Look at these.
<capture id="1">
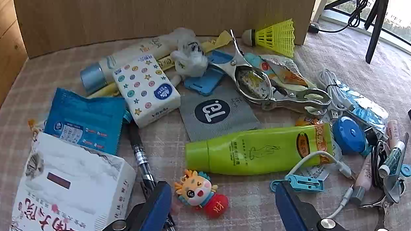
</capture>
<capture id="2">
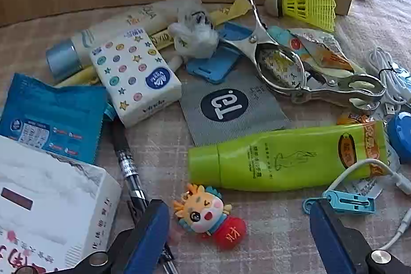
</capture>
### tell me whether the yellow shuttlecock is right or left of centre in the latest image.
Right.

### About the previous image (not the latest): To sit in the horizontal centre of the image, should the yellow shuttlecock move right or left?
Left.

